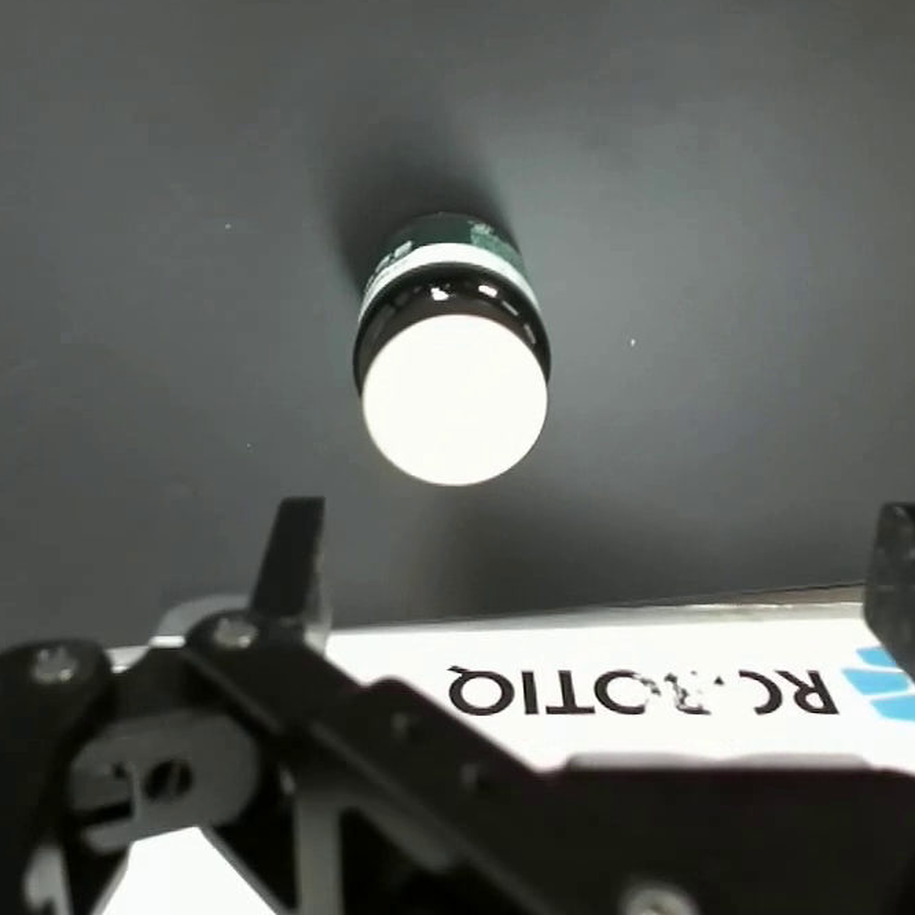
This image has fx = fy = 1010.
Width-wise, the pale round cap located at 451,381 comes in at 5.4 cm.
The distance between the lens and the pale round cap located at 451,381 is 29.0 cm.
